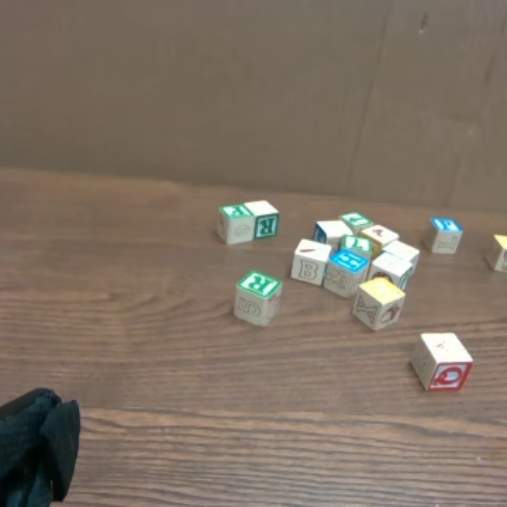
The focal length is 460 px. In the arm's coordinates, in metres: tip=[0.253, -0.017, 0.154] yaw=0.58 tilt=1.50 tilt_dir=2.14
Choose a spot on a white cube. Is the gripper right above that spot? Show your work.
White cube: at (347, 266)
Going straight down, the gripper lands: below the picture
Error right in the picture ≈ 0.078 m
Error up in the picture ≈ 0.289 m
Picture right, in the arm's axes = (cos(yaw), sin(yaw)) = (cos(0.58), sin(0.58)) = (0.836, 0.548)
Picture up, in the arm's axes = (-sin(yaw), cos(yaw)) = (-0.548, 0.836)
Move = error right * picture right + error up * picture up = 0.078 * (0.836, 0.548) + 0.289 * (-0.548, 0.836) = (-0.093, 0.284) m
Target = tip + move = (0.253, -0.017) + (-0.093, 0.284) = (0.160, 0.267) m
Length of the move = sqrt((-0.093)^2 + 0.284^2) = 0.299 m
Lined up (within 0.02 m)? 0.299 >= 0.02, so no
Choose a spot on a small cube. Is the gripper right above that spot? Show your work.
Small cube: at (313, 252)
Going straight down, the gripper lands: below the picture
Error right in the picture ≈ 0.047 m
Error up in the picture ≈ 0.306 m
Picture right, in the arm's axes = (cos(yaw), sin(yaw)) = (cos(0.58), sin(0.58)) = (0.836, 0.548)
Picture up, in the arm's axes = (-sin(yaw), cos(yaw)) = (-0.548, 0.836)
Move = error right * picture right + error up * picture up = 0.047 * (0.836, 0.548) + 0.306 * (-0.548, 0.836) = (-0.128, 0.282) m
Target = tip + move = (0.253, -0.017) + (-0.128, 0.282) = (0.125, 0.265) m
Length of the move = sqrt((-0.128)^2 + 0.282^2) = 0.310 m
Lined up (within 0.02 m)? 0.310 >= 0.02, so no
